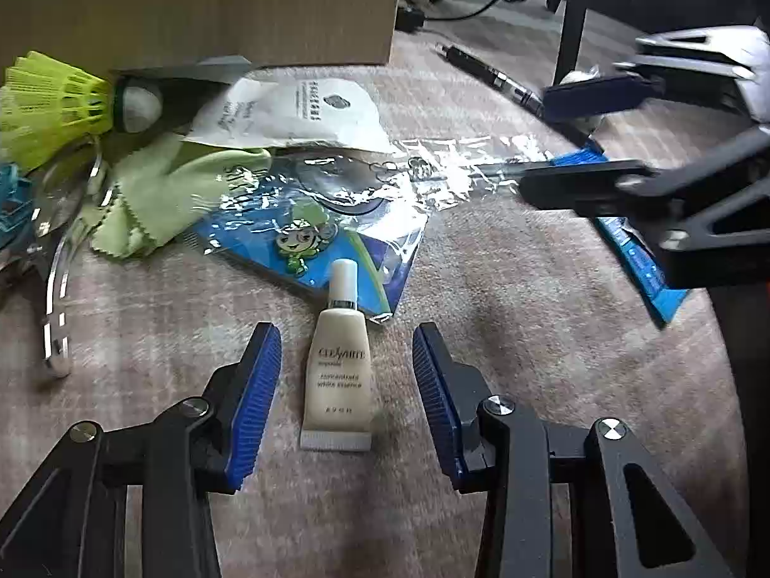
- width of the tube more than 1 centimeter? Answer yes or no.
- Yes
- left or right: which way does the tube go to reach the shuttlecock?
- Left
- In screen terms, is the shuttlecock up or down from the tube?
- Up
